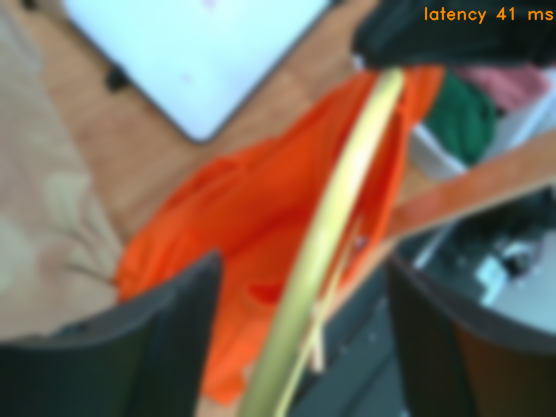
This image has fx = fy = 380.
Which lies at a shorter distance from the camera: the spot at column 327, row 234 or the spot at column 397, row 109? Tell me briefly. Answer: The spot at column 327, row 234 is closer to the camera.
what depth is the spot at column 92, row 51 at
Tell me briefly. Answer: Maybe 0.508 m.
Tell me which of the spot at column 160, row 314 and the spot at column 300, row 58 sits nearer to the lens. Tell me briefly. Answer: Looks like the spot at column 160, row 314.
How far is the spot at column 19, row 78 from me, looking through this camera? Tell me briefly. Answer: The spot at column 19, row 78 sits about 0.267 m away.
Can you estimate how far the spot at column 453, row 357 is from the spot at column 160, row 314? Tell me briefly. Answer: Around 0.066 m, point to point.
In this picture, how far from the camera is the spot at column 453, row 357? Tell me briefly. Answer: Maybe 0.077 m.
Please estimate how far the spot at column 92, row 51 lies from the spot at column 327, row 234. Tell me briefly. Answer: Just about 0.502 m.
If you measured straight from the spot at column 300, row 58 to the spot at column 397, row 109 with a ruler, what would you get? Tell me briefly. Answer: Around 0.465 m.
